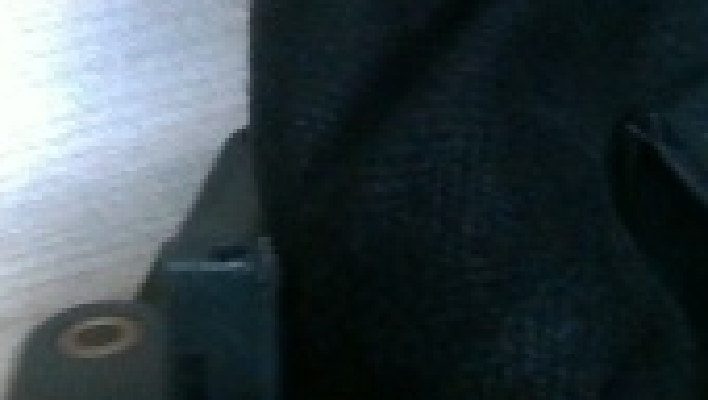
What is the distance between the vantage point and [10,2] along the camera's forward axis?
0.397 ft

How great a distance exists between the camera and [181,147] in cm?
12.1

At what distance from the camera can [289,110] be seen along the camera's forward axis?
0.285ft

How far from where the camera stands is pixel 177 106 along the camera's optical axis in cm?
12.2

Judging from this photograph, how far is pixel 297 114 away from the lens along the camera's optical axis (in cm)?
8.7

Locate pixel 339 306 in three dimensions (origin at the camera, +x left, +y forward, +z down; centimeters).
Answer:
(0.1, 8.3, 1.0)

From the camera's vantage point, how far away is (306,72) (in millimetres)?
87

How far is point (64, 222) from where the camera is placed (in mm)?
118

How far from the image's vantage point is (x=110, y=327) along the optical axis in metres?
0.074

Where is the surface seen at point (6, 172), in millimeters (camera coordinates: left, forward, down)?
(44, 117, -4)

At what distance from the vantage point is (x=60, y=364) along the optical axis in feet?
0.227
